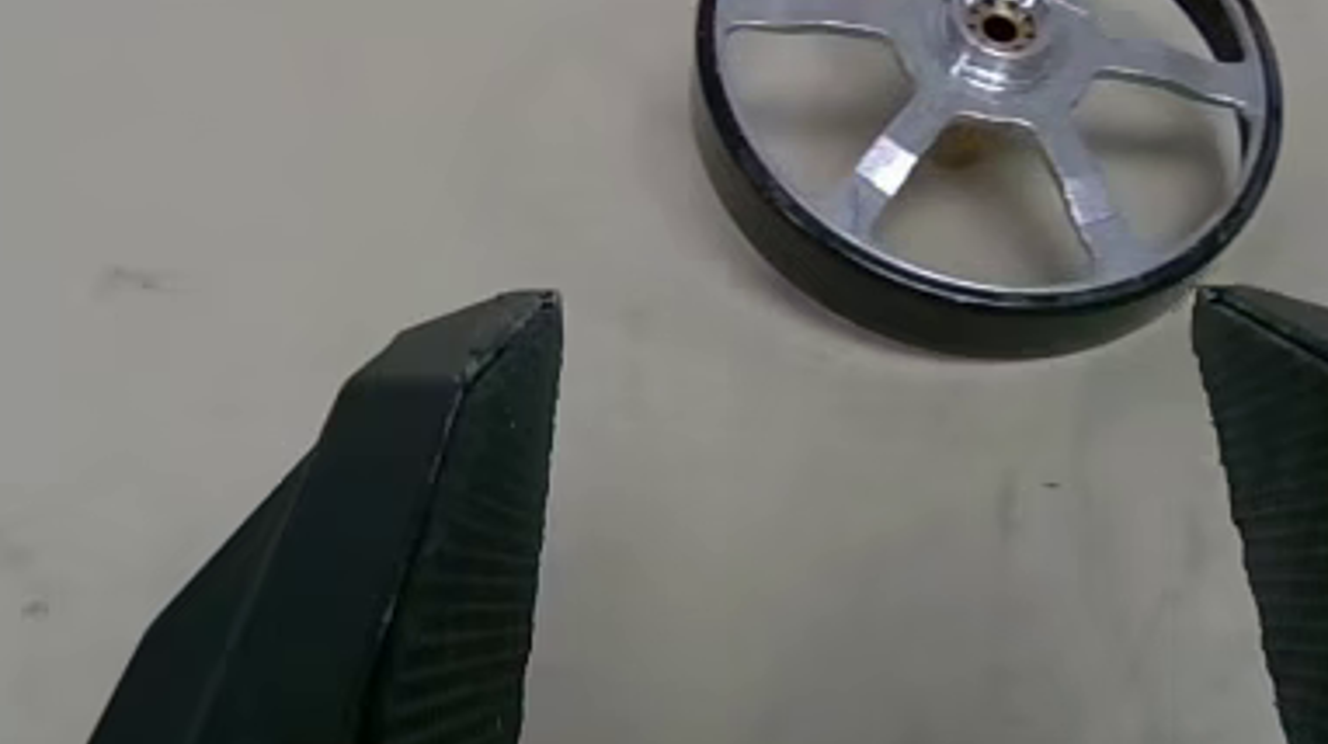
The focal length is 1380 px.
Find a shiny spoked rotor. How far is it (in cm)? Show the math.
Pixel: (999, 39)
Edges: (697, 93), (1281, 93)
Size in the image = 1281 - 697 = 584 px
True size ≈ 7.1 cm
Depth = focal length × true size / size in the image = 1380 × 7.1 / 584 = 16.8 cm
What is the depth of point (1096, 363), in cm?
15.8
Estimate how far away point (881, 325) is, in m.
0.160
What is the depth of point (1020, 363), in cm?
15.8
